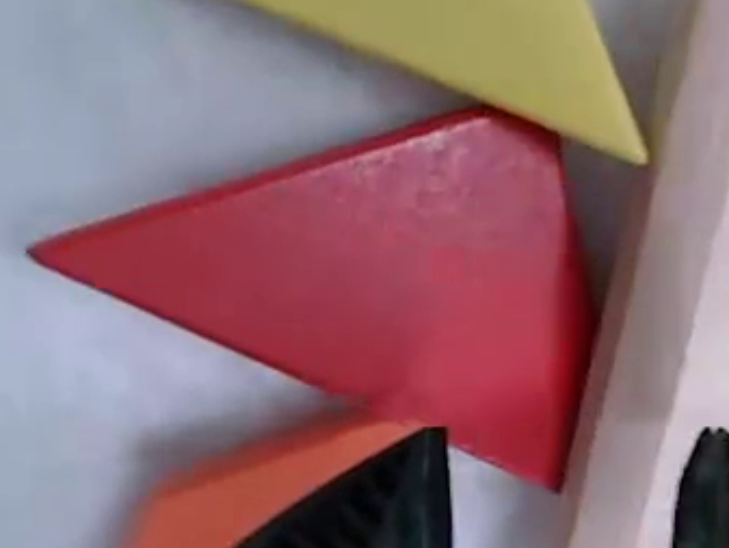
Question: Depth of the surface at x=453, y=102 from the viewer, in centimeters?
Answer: I'd say 13.9 centimeters.

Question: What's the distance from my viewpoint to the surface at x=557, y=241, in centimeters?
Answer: I'd estimate 13.4 centimeters.

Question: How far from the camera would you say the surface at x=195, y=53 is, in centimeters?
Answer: 14.2 centimeters or so.

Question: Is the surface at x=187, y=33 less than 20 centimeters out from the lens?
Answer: yes

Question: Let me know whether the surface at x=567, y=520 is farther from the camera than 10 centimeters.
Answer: yes

